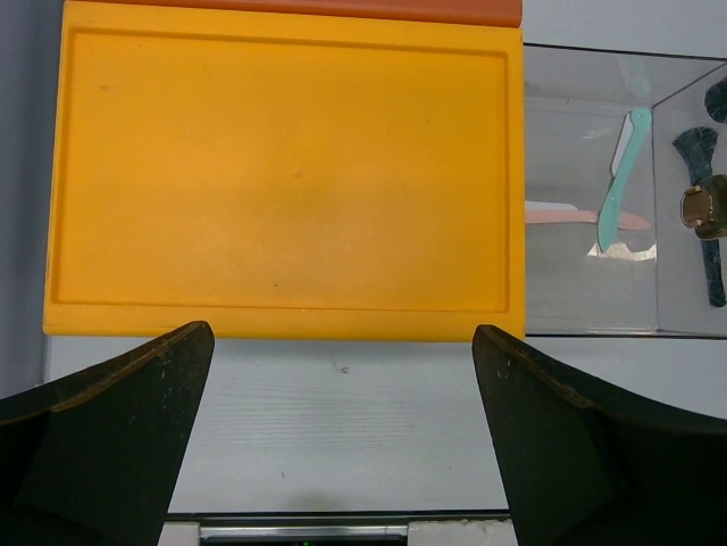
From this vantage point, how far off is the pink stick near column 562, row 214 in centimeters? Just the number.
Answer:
46.4
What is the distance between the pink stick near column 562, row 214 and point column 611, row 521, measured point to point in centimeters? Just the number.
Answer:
44.2
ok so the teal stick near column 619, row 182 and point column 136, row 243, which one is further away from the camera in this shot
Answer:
teal stick near column 619, row 182
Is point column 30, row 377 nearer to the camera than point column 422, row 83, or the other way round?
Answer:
point column 422, row 83
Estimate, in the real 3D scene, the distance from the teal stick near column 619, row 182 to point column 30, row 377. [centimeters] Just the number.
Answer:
63.8
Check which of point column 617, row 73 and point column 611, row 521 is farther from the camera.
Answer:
point column 617, row 73
